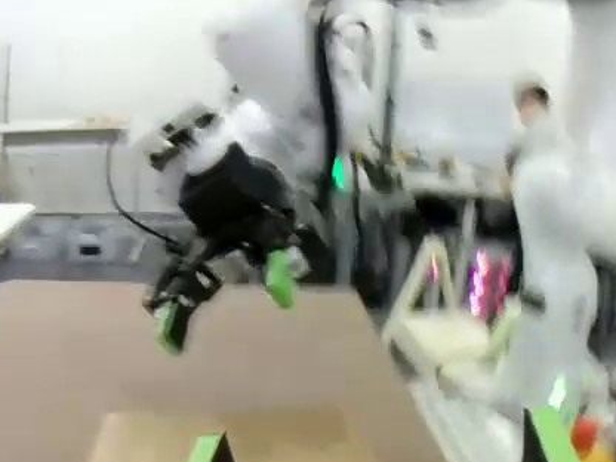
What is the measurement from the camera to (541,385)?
0.70 m

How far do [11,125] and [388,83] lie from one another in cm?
243.3

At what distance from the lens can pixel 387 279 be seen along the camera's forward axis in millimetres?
2513

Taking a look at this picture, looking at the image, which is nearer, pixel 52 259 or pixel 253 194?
pixel 253 194

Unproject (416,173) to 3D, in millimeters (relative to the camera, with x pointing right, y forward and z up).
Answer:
(493, 2407, 265)

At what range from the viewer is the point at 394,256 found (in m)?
2.49

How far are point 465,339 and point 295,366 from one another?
2.003 ft

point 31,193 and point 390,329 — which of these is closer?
point 390,329

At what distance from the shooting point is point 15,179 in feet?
10.75

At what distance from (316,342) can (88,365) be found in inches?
11.40

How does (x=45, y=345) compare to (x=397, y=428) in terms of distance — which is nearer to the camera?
(x=397, y=428)

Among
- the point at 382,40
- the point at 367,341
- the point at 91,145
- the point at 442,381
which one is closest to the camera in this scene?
the point at 367,341

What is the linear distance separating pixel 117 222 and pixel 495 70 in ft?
8.79

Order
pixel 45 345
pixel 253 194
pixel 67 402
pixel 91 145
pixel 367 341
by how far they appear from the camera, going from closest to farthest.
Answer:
pixel 253 194 → pixel 67 402 → pixel 45 345 → pixel 367 341 → pixel 91 145

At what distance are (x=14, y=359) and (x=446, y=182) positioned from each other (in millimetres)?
1994

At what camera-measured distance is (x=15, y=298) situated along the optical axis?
71.4cm

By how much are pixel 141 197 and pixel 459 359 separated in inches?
113.17

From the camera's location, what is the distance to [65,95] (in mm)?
3591

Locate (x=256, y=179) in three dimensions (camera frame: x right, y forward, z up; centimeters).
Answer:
(-4.2, 43.5, 4.2)

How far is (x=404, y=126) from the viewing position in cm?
256.3

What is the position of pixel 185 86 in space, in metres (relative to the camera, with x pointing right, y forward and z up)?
(-0.888, 3.715, 1.041)

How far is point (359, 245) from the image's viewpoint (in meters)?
2.44

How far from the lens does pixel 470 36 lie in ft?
10.68
